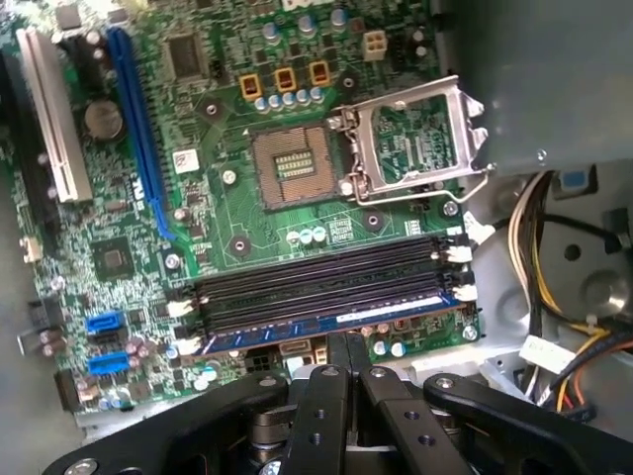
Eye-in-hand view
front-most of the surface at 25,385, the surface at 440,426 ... surface at 440,426
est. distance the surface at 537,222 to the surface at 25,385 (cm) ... 28.6
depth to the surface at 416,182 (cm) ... 19.5
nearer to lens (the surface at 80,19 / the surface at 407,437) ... surface at 407,437
